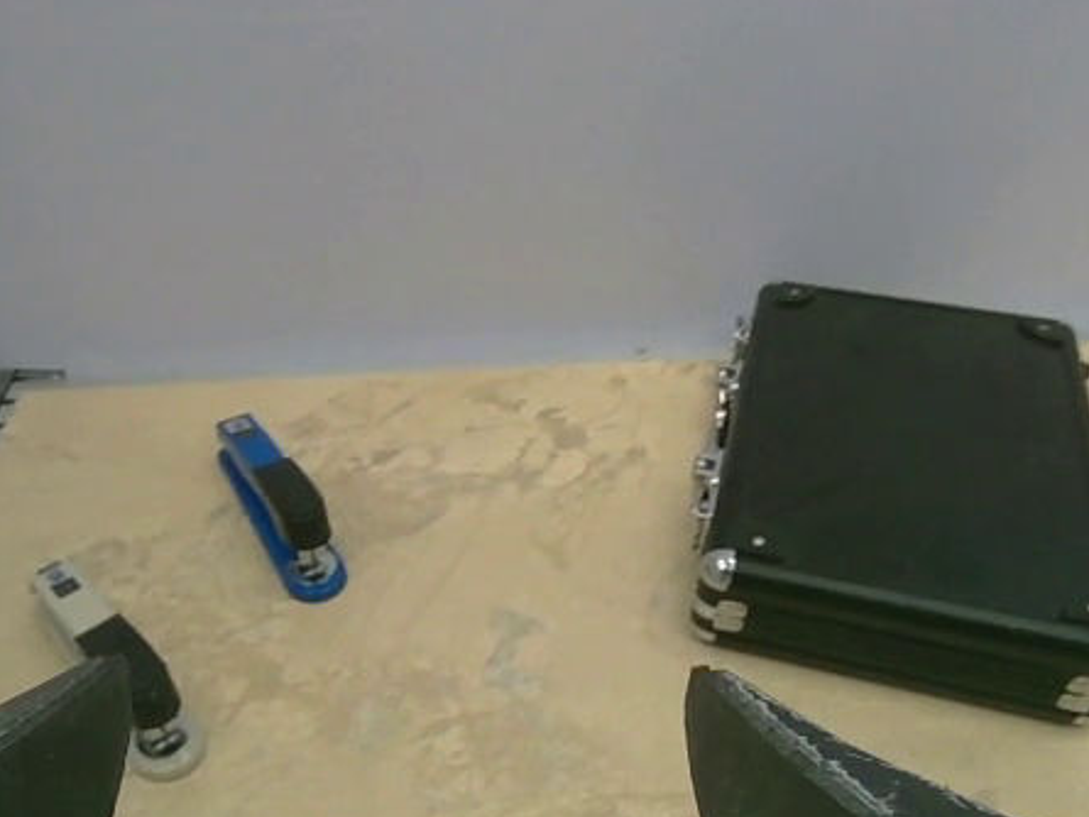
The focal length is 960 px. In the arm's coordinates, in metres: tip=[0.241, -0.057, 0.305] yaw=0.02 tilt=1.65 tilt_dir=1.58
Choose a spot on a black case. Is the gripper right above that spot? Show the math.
Black case: pixel (904, 510)
Where the gripper would land: below the image
Gap right in the image ~ 0.237 m
Gap up in the image ~ 0.275 m
Image right, in the arm's axes = (cos(yaw), sin(yaw)) = (cos(0.02), sin(0.02)) = (1.000, 0.020)
Image up, in the arm's axes = (-sin(yaw), cos(yaw)) = (-0.020, 1.000)
Move = gap right * image right + gap up * image up = 0.237 * (1.000, 0.020) + 0.275 * (-0.020, 1.000) = (0.231, 0.280) m
Target = tip + move = (0.241, -0.057) + (0.231, 0.280) = (0.472, 0.223) m
Distance to move = sqrt(0.231**2 + 0.280**2) = 0.363 m
Lined up (within 0.02 m)? 0.363 >= 0.02, so no
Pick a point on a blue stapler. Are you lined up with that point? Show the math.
Blue stapler: pixel (285, 505)
Where the gripper would land: below the image
Gap right in the image ~ -0.096 m
Gap up in the image ~ 0.300 m
Image right, in the arm's axes = (cos(yaw), sin(yaw)) = (cos(0.02), sin(0.02)) = (1.000, 0.020)
Image up, in the arm's axes = (-sin(yaw), cos(yaw)) = (-0.020, 1.000)
Move = gap right * image right + gap up * image up = -0.096 * (1.000, 0.020) + 0.300 * (-0.020, 1.000) = (-0.102, 0.298) m
Target = tip + move = (0.241, -0.057) + (-0.102, 0.298) = (0.139, 0.241) m
Distance to move = sqrt((-0.102)**2 + 0.298**2) = 0.315 m
Lined up (within 0.02 m)? 0.315 >= 0.02, so no
